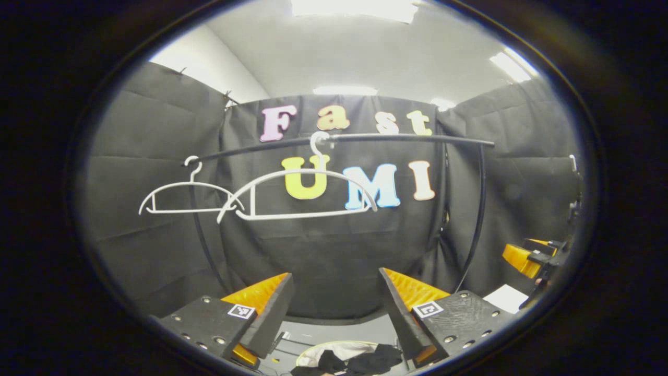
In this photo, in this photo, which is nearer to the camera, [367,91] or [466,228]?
[466,228]

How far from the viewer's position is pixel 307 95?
1181 mm

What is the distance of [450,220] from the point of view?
0.932 metres

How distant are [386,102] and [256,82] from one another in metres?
2.830

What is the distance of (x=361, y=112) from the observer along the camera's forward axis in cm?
111.3

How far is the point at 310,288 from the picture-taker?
3.290ft

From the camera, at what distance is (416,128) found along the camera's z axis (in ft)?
3.559

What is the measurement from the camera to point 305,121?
117.4cm

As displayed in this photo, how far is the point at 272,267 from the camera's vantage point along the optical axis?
39.76 inches

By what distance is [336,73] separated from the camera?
228.8 centimetres

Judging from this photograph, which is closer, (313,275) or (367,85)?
(313,275)

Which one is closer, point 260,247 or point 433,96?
point 260,247

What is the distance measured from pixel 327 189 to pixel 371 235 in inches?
17.66

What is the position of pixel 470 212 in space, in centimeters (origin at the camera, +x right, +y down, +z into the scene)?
(84.9, 15.2, 76.2)

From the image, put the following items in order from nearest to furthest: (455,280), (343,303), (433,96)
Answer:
(455,280) < (343,303) < (433,96)

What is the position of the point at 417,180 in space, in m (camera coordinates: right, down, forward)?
(0.571, -0.074, 1.026)

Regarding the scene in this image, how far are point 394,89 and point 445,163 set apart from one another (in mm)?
2585

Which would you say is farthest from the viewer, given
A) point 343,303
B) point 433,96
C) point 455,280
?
point 433,96

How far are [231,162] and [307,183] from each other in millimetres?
597

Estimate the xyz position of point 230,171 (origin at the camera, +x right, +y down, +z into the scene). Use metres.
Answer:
(-0.737, -0.155, 1.029)

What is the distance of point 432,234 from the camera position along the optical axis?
3.452 ft

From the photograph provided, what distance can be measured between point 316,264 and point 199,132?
1.349m

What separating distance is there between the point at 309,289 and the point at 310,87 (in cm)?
365.2
